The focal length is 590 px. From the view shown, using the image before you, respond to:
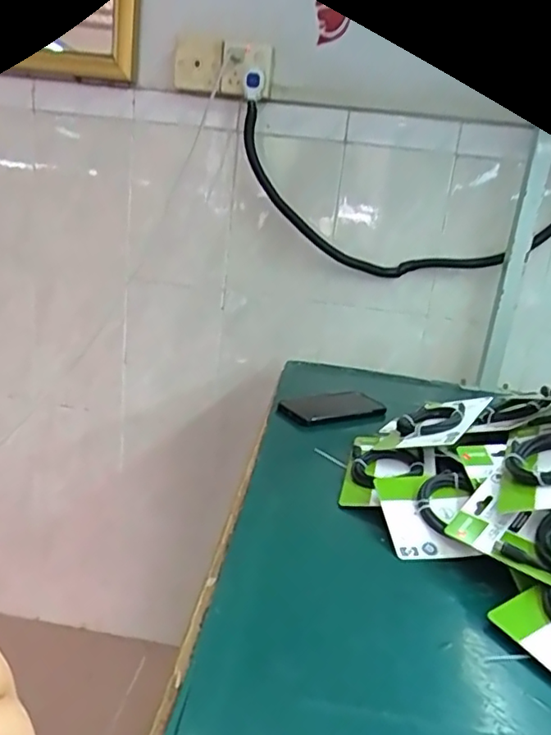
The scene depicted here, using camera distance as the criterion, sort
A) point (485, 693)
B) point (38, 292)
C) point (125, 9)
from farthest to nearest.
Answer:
point (38, 292), point (125, 9), point (485, 693)

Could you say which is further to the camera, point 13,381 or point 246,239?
point 13,381

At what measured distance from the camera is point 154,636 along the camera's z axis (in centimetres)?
133.9

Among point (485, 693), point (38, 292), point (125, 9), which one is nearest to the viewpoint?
point (485, 693)

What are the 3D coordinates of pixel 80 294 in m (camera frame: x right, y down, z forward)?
(-0.408, -0.154, 1.238)

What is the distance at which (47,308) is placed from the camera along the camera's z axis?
1.25m

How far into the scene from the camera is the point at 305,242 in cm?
107.1

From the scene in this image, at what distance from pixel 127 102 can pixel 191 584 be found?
999 millimetres

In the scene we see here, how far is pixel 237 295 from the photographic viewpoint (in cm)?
117.6

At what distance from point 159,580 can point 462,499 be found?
0.92 meters

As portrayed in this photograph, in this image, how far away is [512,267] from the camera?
3.593 feet

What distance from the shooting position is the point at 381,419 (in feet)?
2.96

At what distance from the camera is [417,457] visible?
2.230 feet

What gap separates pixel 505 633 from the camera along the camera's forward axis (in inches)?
17.76

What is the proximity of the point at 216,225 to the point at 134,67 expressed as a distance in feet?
1.05

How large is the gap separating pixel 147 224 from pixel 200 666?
944 millimetres

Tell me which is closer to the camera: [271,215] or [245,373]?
[271,215]

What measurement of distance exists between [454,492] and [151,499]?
2.765 feet

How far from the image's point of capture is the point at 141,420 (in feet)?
4.13

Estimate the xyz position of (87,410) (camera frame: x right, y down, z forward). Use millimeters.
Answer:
(-403, 92, 1265)

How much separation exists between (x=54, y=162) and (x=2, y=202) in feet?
0.47

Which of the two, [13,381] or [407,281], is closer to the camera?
[407,281]

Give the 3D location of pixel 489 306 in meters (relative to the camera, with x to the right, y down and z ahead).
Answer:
(0.380, -0.108, 1.047)
